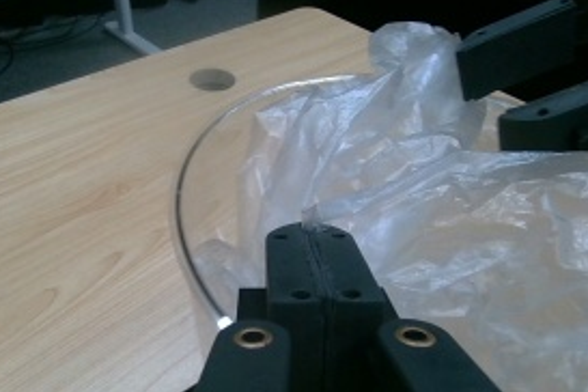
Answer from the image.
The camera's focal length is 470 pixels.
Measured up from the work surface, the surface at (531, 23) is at 19.6 centimeters.
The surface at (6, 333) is 0.0 centimeters above the work surface.
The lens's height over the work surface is 25.6 centimeters.
